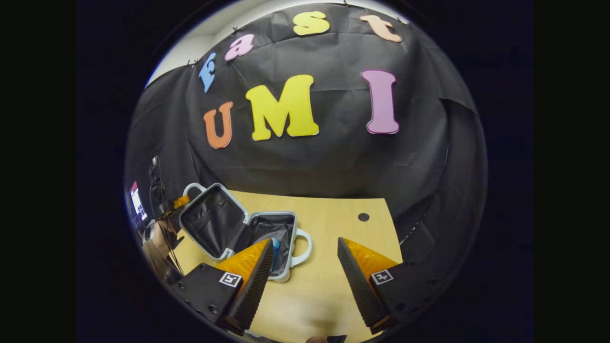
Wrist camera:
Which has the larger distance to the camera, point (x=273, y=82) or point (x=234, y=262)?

Point (x=273, y=82).

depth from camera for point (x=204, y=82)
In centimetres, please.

66.0 cm.

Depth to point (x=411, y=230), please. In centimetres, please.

84.7 cm.

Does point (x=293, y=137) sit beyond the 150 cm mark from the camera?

No.

